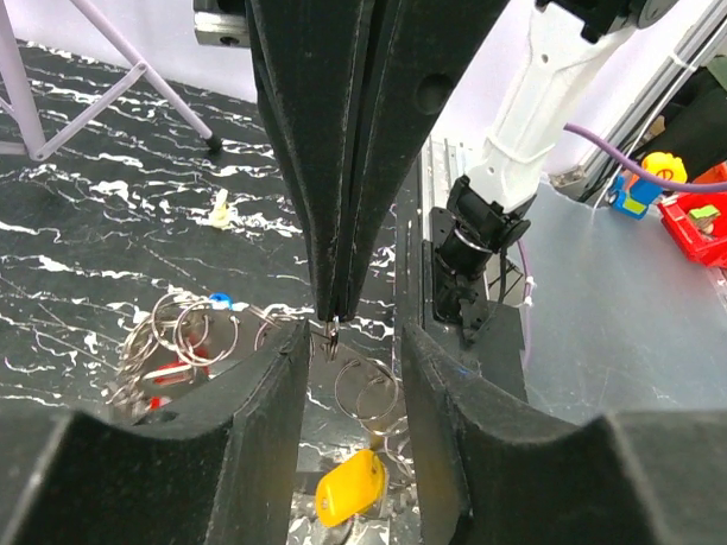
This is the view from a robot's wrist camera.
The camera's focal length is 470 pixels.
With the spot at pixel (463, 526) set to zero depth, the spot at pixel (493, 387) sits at 2.4 centimeters.
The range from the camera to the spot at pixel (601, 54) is 35.0 centimeters.
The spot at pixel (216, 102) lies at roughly 70.1 centimeters from the camera.
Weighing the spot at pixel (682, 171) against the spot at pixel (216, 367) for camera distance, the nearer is the spot at pixel (216, 367).
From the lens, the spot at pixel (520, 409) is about 7.9 centimeters away.
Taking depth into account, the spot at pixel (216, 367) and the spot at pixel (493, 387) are 36.8 centimeters apart.
